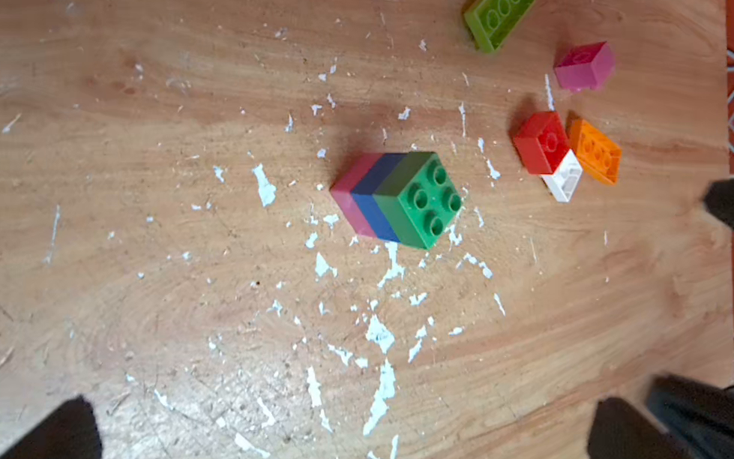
- Which has the larger distance to the camera, pixel 132,174 or pixel 588,24?
- Pixel 588,24 lies farther out.
- From pixel 646,129, how far is pixel 645,368? Give it in cm. No need to be exact.
- Looks like 21 cm.
- Which has the larger depth value, pixel 497,412 or pixel 646,129?
- Pixel 646,129.
- So how far is pixel 588,24 from pixel 22,166? Give it in cm. No need to be exact.
- Roughly 42 cm in a straight line.
